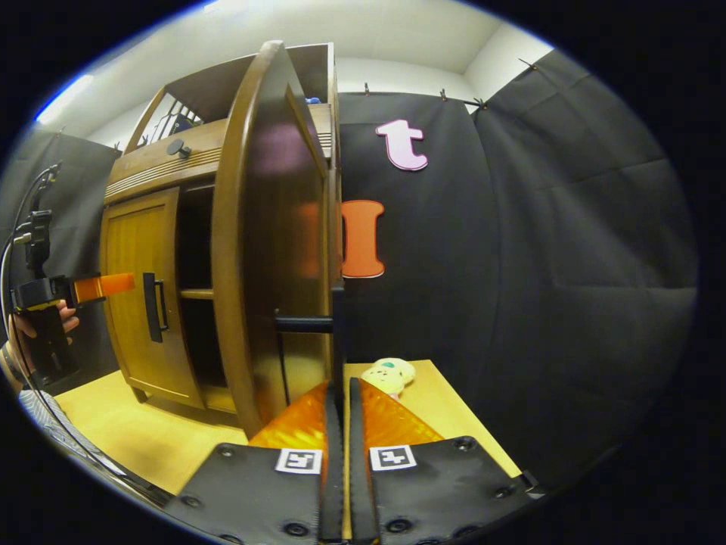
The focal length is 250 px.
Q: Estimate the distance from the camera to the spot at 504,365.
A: 79.4 centimeters.
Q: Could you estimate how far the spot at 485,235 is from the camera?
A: 84.3 centimeters.
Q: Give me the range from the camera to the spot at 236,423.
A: 44.4 centimeters.
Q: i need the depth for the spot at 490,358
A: 85.5 centimeters.
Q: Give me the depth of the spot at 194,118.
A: 58.6 centimeters.
